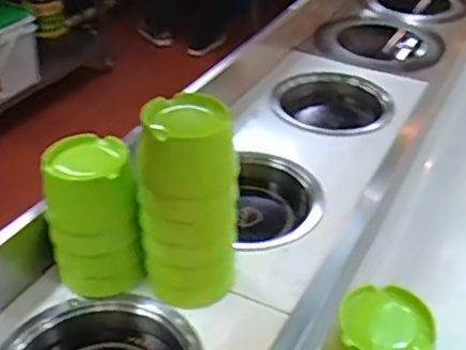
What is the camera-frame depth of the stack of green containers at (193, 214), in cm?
69.5
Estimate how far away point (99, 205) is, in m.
0.674
